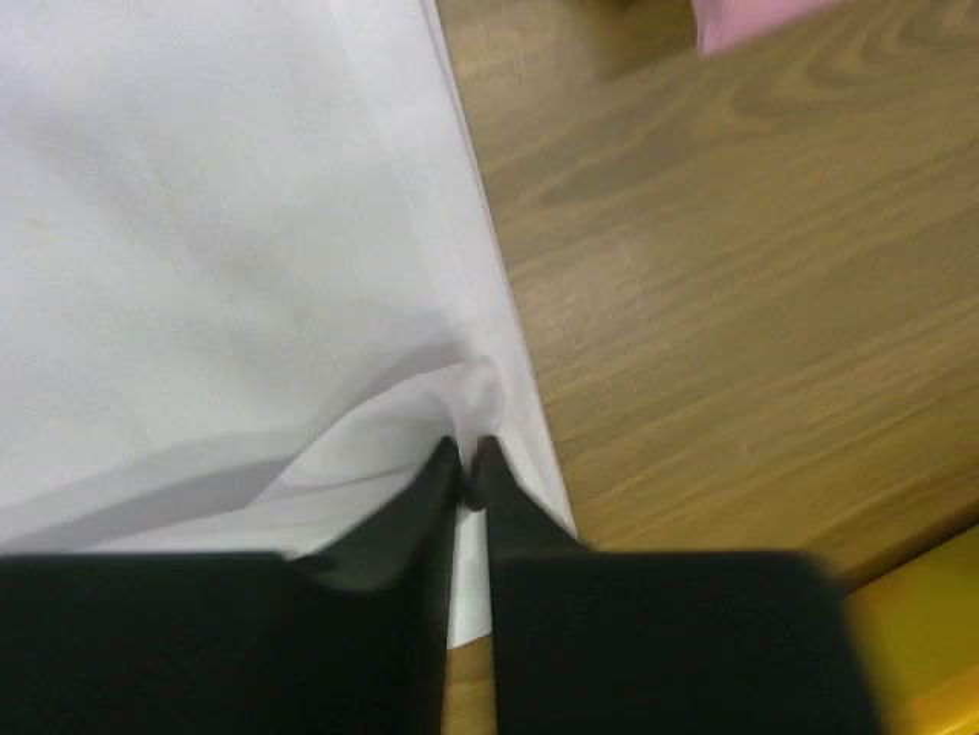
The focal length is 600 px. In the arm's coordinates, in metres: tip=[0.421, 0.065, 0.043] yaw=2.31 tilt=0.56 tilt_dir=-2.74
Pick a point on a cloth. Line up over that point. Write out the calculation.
Cloth: pixel (256, 305)
Where the gripper would land: (459, 423)
Error right in the picture ~ -0.050 m
Error up in the picture ~ 0.035 m
Picture right, in the arm's axes = (cos(yaw), sin(yaw)) = (cos(2.31), sin(2.31)) = (-0.674, 0.739)
Picture up, in the arm's axes = (-sin(yaw), cos(yaw)) = (-0.739, -0.674)
Move = error right * picture right + error up * picture up = -0.050 * (-0.674, 0.739) + 0.035 * (-0.739, -0.674) = (0.008, -0.061) m
Target = tip + move = (0.421, 0.065) + (0.008, -0.061) = (0.429, 0.004) m
Distance to move = sqrt(0.008**2 + (-0.061)**2) = 0.062 m
Lined up already (within 0.02 m)? 0.062 >= 0.02, so no
